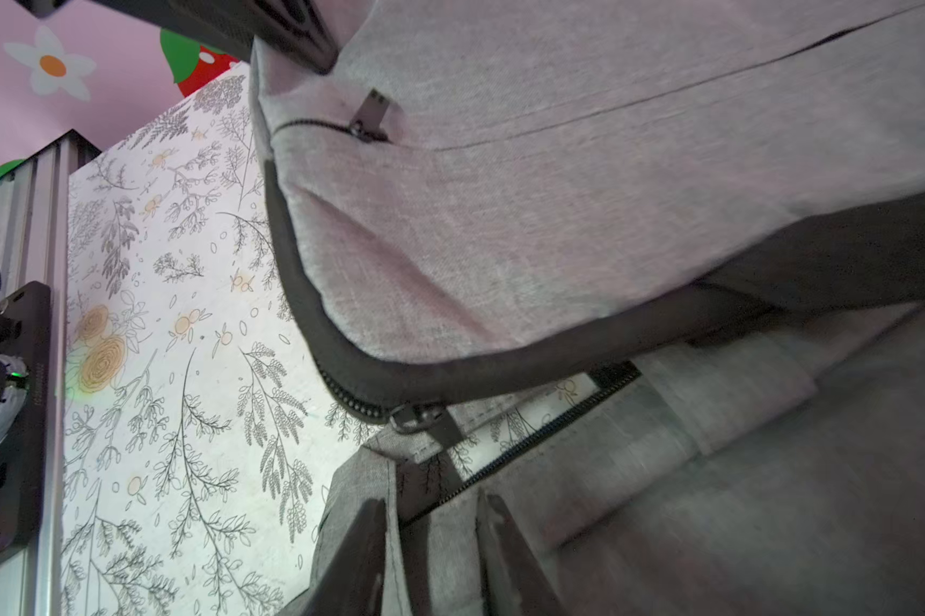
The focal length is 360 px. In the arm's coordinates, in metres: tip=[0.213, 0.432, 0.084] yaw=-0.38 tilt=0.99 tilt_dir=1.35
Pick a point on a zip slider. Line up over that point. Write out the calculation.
Zip slider: at (369, 117)
Spot straight below the gripper: (457, 525)
Offset right in the picture ≈ -0.013 m
Offset up in the picture ≈ 0.112 m
Picture right, in the arm's axes = (cos(yaw), sin(yaw)) = (cos(-0.38), sin(-0.38)) = (0.929, -0.371)
Picture up, in the arm's axes = (-sin(yaw), cos(yaw)) = (0.371, 0.929)
Move = offset right · picture right + offset up · picture up = -0.013 · (0.929, -0.371) + 0.112 · (0.371, 0.929) = (0.029, 0.109) m
Target = tip + move = (0.213, 0.432) + (0.029, 0.109) = (0.242, 0.541) m
Length of the move = √(0.029² + 0.109²) = 0.113 m
Lined up before the move (within 0.02 m)? 0.113 ≥ 0.02, so no
